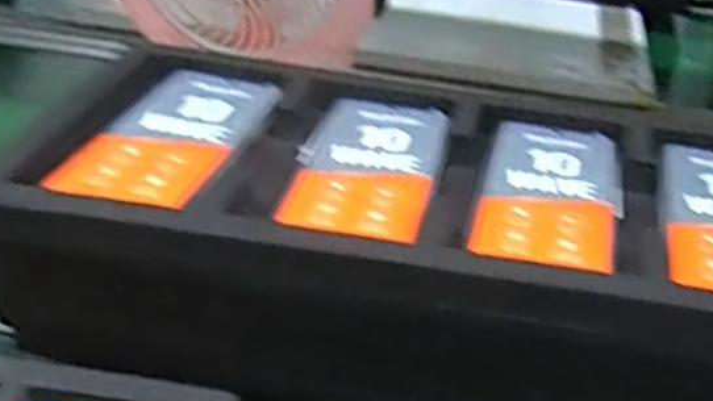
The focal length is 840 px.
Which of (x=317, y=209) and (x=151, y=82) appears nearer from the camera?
(x=317, y=209)

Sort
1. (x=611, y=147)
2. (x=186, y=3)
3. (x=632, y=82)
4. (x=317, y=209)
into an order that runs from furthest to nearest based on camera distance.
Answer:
(x=632, y=82)
(x=186, y=3)
(x=611, y=147)
(x=317, y=209)

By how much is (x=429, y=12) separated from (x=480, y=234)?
0.689 metres

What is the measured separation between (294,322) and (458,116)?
0.588ft

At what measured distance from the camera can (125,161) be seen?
0.507 meters

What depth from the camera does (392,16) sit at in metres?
1.055

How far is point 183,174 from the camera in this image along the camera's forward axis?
493 mm

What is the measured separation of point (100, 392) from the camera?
498mm

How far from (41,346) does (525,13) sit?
0.808 m

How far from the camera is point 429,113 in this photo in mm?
571

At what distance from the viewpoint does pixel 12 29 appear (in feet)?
3.572

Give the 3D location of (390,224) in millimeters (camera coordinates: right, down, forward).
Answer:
(19, 13, 457)

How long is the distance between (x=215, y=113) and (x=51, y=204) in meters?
0.140

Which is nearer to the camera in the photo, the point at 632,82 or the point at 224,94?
the point at 224,94

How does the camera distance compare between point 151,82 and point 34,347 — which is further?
point 151,82

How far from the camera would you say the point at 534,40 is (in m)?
1.041

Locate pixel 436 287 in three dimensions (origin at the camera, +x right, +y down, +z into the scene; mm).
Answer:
(41, 44, 423)

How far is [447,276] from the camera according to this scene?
417mm

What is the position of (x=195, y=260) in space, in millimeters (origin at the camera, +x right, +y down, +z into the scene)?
(-84, 32, 451)

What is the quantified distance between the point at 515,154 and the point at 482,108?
0.049 m

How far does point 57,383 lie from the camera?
0.499m

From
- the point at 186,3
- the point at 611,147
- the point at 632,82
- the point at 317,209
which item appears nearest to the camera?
the point at 317,209

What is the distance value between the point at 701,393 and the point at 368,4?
1.601ft
